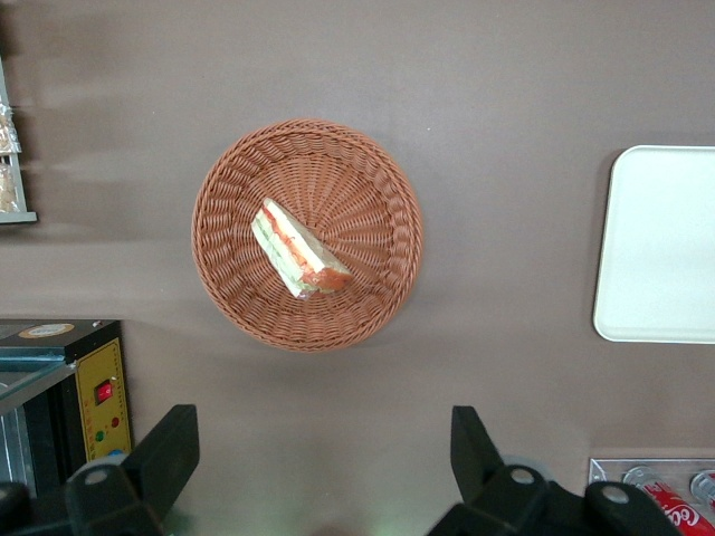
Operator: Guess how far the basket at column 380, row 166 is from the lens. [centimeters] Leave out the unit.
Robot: 53.7
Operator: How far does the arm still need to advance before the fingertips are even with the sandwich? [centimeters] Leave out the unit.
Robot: 34.6
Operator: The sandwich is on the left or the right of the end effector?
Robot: left
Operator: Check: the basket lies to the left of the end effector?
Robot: no
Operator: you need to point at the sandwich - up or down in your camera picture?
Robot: up
